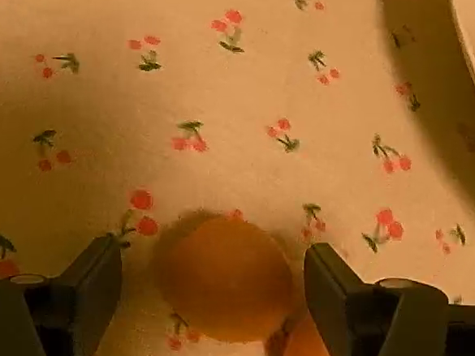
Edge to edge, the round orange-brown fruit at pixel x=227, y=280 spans 3 centimetres.
